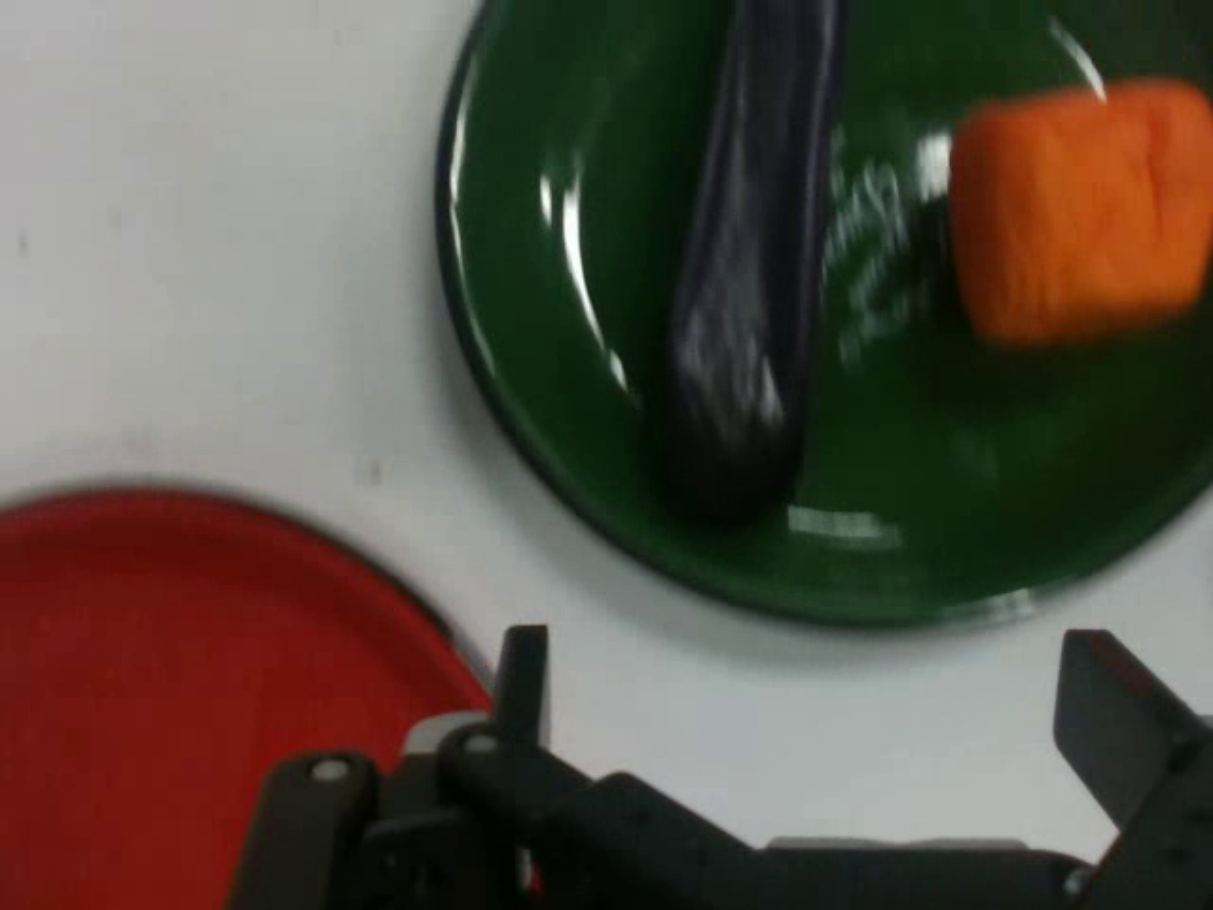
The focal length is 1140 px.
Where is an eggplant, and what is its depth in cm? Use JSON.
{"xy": [740, 323], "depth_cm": 27.2}
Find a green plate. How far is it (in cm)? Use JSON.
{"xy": [550, 287], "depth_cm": 30.4}
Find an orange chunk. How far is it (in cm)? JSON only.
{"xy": [1081, 209], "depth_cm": 25.3}
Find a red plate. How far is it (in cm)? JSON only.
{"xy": [188, 685], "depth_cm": 31.1}
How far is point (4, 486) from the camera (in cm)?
32.2
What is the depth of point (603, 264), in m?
0.307
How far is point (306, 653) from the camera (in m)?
0.307
